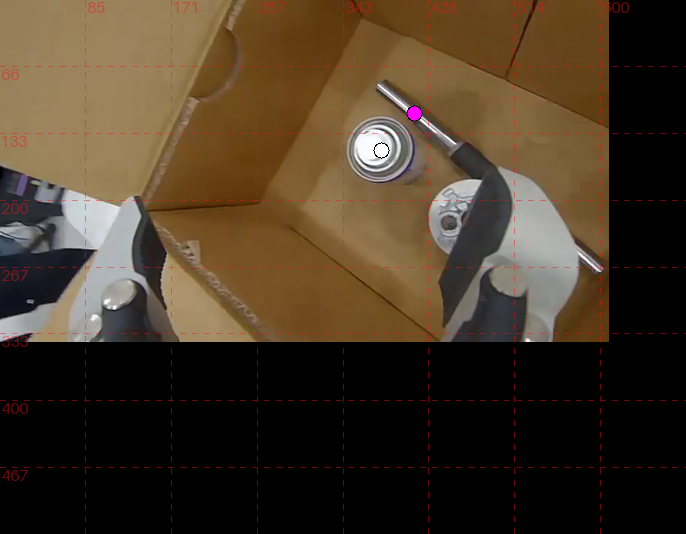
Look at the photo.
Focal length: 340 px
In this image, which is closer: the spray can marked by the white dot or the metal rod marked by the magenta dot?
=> the spray can
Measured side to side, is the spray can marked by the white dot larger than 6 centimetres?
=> no
